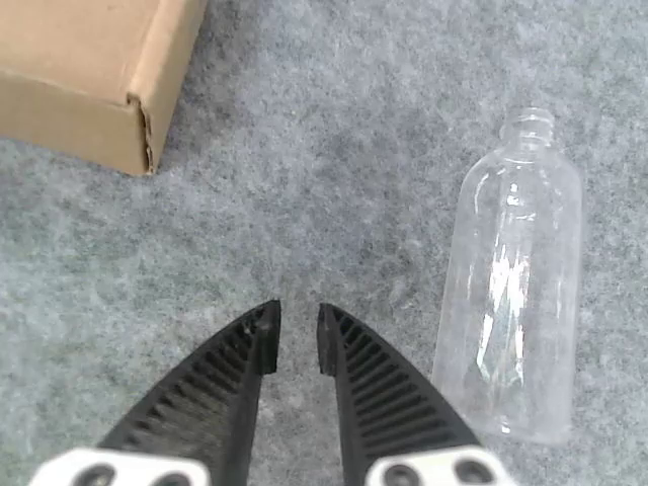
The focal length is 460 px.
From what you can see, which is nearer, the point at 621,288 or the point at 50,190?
the point at 50,190

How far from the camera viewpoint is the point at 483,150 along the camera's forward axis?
0.619 ft

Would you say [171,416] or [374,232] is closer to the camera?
[171,416]

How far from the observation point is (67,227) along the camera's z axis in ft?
0.448

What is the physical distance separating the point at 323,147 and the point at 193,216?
0.052 m

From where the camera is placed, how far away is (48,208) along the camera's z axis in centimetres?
13.6

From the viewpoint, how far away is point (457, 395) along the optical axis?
6.46 inches

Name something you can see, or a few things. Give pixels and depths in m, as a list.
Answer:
- capless bottle [511, 285]: 0.179 m

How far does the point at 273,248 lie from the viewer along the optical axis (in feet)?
0.506

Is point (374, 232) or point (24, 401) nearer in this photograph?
point (24, 401)

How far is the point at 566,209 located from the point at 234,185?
0.140 metres

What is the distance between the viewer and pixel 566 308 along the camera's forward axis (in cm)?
18.7

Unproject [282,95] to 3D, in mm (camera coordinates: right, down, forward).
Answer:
(-18, -54, 165)

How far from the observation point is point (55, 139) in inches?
5.05

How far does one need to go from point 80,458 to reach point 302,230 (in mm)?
100

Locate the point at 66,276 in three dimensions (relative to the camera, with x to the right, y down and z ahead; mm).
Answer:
(-78, 10, 134)

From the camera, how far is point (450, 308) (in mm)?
170

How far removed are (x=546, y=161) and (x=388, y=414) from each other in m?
0.150
